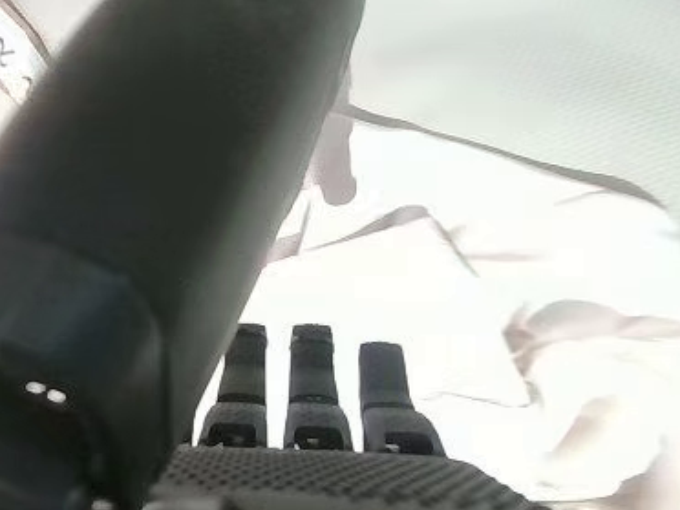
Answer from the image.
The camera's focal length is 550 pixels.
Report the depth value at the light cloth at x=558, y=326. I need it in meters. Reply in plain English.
Approximately 0.323 m.
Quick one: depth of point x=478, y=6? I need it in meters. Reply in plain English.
Somewhere near 0.334 m.
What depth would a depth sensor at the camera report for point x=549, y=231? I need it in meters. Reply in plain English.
It's about 0.325 m away.
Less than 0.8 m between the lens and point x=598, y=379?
yep
